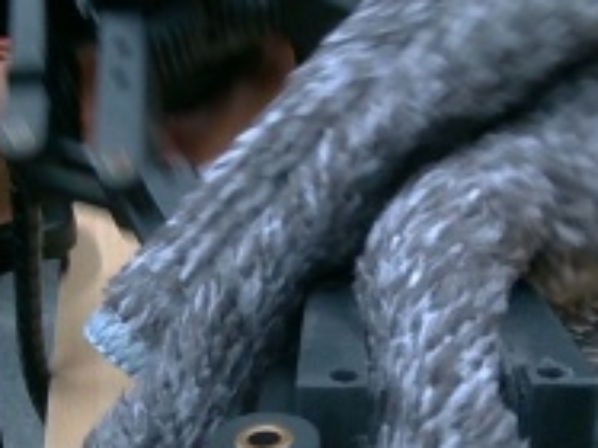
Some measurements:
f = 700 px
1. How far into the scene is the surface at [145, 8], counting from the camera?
Maybe 17.0 cm.
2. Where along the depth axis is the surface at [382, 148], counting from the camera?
8.2 cm.
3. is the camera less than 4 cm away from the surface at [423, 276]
no
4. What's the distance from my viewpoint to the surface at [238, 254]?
8.1 cm or so.
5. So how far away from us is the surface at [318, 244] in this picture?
Approximately 8.3 cm.
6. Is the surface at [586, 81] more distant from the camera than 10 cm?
no
